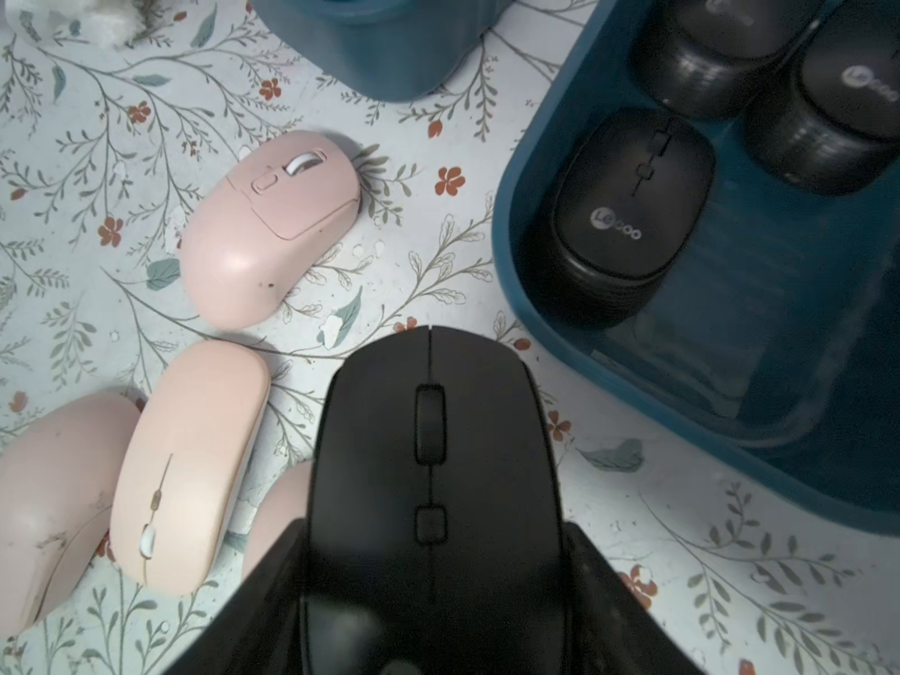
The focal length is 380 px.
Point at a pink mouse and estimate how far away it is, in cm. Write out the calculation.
Position in the image: (277, 212)
Endpoints: (194, 304), (337, 146)
Span in pixels = √((337 - 194)² + (304 - 146)²) = 213 px
Real span ≈ 10.5 cm
Depth = focal length · real span / span in pixels = 380 · 10.5 / 213 = 18.7 cm
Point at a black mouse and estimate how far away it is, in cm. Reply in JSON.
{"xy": [434, 592], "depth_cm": 7.3}
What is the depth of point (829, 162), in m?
0.160
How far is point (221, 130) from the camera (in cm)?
23.3
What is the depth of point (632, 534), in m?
0.165
